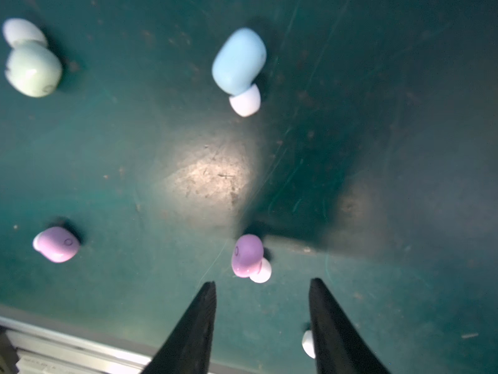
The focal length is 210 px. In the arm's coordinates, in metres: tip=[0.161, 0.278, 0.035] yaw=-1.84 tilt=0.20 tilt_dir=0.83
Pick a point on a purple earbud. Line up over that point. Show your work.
Purple earbud: at (251, 265)
Spot straight below the gripper: (271, 256)
Error right in the image ~ -0.009 m
Error up in the image ~ 0.005 m (measured parallel to the ground, though from here the point appears below the landing spot)
Image right, in the arm's axes = (cos(yaw), sin(yaw)) = (cos(-1.84), sin(-1.84)) = (-0.266, -0.964)
Image up, in the arm's axes = (-sin(yaw), cos(yaw)) = (0.964, -0.266)
Move = error right * image right + error up * image up = -0.009 * (-0.266, -0.964) + 0.005 * (0.964, -0.266) = (0.007, 0.007) m
New position = tip + move = (0.161, 0.278) + (0.007, 0.007) = (0.168, 0.285) m
Distance to move = sqrt(0.007**2 + 0.007**2) = 0.010 m
Lined up before moving (within 0.02 m)? 0.010 < 0.02, so yes
